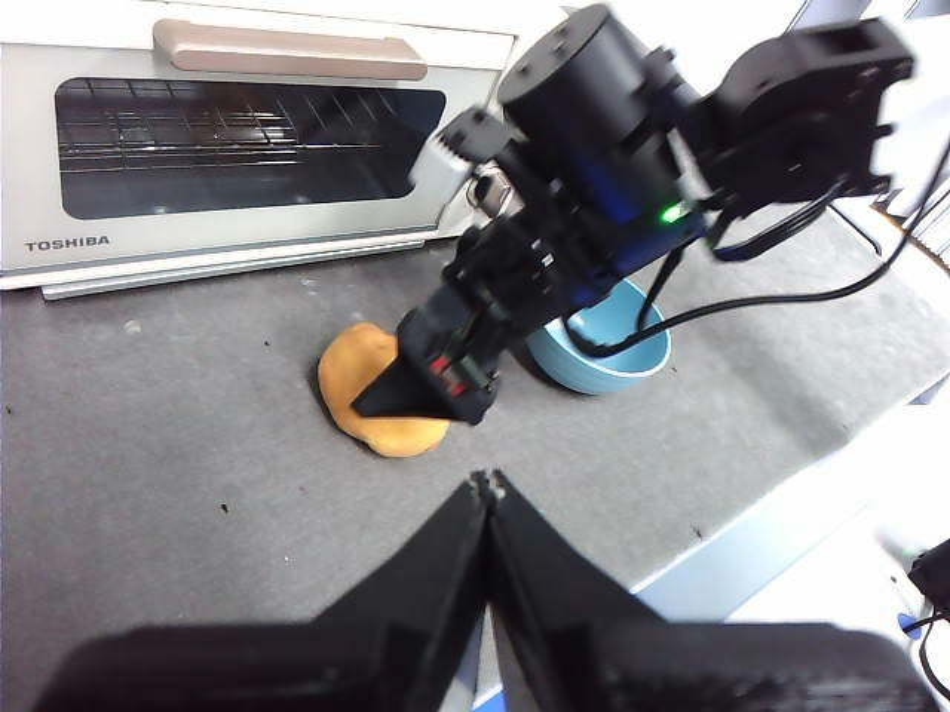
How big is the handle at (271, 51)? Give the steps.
Actual size ≈ 13.3 cm
Opposite edges: (155, 42), (426, 65)
Size in pixels = √((426 - 155)² + (65 - 42)²) = 272 px
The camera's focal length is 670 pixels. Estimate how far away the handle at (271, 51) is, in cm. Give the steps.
Distance = focal length × actual size / size in pixels = 670 × 13.3 / 272 = 32.8 cm
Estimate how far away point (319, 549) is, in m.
0.374
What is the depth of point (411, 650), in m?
0.067
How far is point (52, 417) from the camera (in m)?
0.365
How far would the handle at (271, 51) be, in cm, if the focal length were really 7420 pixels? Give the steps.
Distance = focal length × actual size / size in pixels = 7420 × 13.3 / 272 = 362.8 cm
